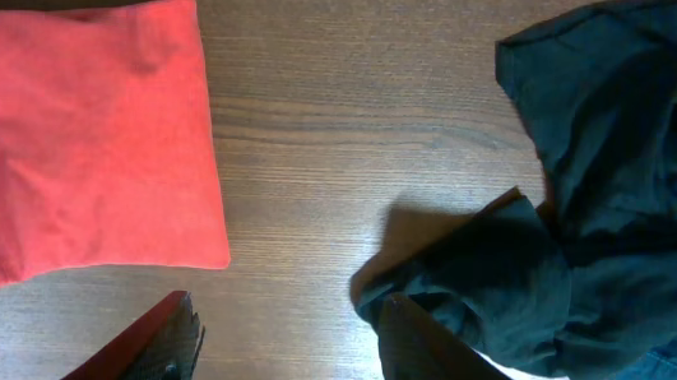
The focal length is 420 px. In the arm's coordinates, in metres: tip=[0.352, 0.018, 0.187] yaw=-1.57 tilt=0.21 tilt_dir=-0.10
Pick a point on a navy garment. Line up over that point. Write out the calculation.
Navy garment: pixel (562, 297)
Where the gripper would land: (281, 149)
Gap right in the picture ≈ 0.182 m
Gap up in the picture ≈ -0.088 m
Picture right, in the arm's axes = (cos(yaw), sin(yaw)) = (cos(-1.57), sin(-1.57)) = (0.001, -1.000)
Picture up, in the arm's axes = (-sin(yaw), cos(yaw)) = (1.000, 0.001)
Move = gap right * picture right + gap up * picture up = 0.182 * (0.001, -1.000) + (-0.088) * (1.000, 0.001) = (-0.088, -0.182) m
Goal = tip + move = (0.352, 0.018) + (-0.088, -0.182) = (0.264, -0.164) m
Length of the move = sqrt((-0.088)^2 + (-0.182)^2) = 0.202 m
Lined up already (within 0.02 m)? 0.202 >= 0.02, so no
